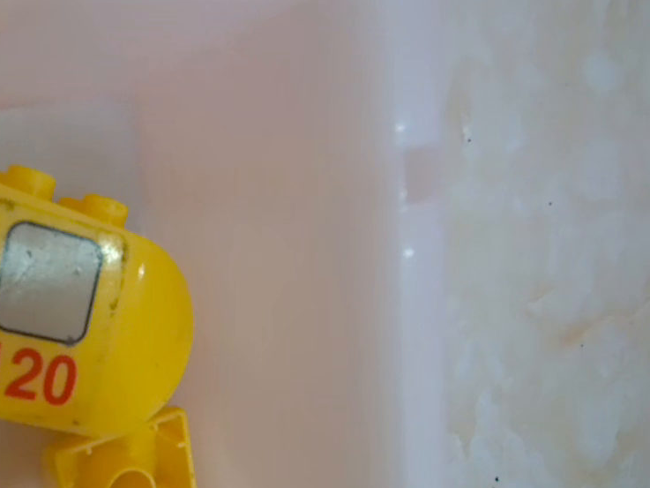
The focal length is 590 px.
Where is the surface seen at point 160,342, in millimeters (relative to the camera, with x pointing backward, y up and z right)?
(-114, -18, -32)

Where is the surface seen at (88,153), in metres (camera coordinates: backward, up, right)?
(-0.134, 0.021, -0.055)

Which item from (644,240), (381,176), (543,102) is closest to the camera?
(381,176)

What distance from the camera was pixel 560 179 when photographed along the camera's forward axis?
0.817 ft

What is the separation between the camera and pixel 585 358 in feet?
0.872

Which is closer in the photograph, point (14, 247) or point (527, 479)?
point (14, 247)

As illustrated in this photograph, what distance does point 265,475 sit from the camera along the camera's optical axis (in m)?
0.118

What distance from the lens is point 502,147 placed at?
0.753ft

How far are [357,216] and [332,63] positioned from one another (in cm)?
2.0

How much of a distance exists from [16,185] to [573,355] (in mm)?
221

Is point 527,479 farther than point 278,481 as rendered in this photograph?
Yes

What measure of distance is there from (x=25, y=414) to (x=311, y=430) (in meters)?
0.051

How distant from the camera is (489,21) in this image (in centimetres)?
22.2

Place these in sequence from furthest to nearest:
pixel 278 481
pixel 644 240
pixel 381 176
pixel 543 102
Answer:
pixel 644 240, pixel 543 102, pixel 278 481, pixel 381 176

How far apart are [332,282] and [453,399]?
0.460 ft

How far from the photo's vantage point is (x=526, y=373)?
0.245 meters

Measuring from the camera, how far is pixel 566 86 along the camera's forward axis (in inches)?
9.74

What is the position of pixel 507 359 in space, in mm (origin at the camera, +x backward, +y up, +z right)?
(-239, -39, 58)

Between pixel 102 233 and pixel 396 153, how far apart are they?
52 mm

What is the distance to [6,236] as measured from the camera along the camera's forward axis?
0.093 meters

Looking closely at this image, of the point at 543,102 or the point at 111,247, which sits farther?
the point at 543,102

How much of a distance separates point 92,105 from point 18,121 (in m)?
0.018

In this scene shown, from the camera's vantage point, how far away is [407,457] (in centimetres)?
9.5
